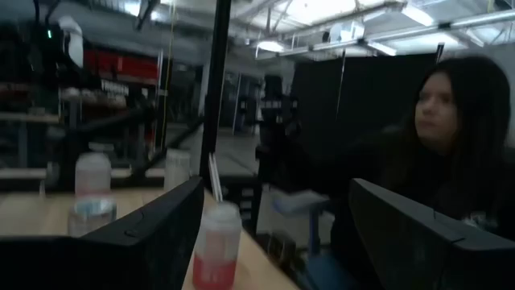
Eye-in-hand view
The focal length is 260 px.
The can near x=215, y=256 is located 0.303m from the end effector's fingertips.
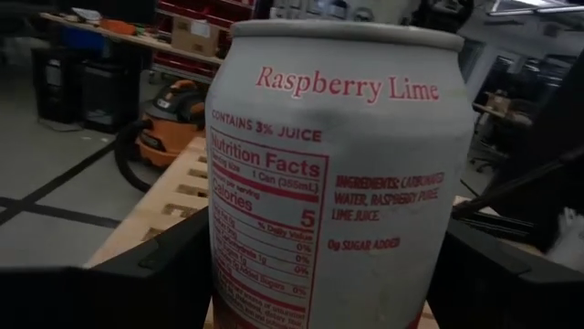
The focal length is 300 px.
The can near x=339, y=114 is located 0.067m from the end effector's fingertips.
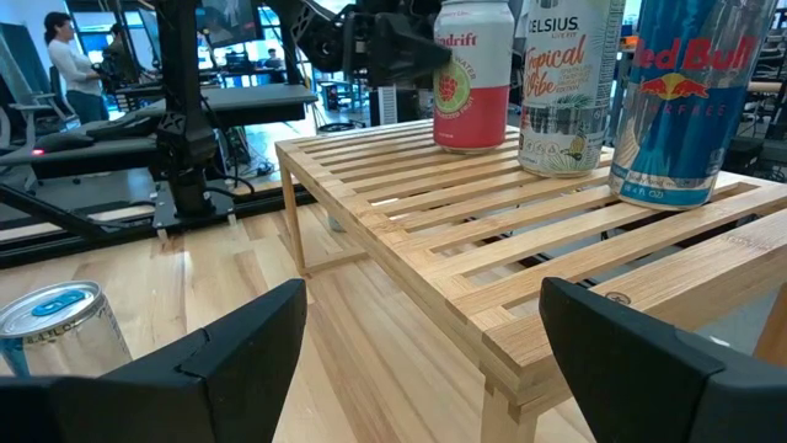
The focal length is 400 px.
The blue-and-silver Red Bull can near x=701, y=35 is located 0.187m from the end effector's fingertips.
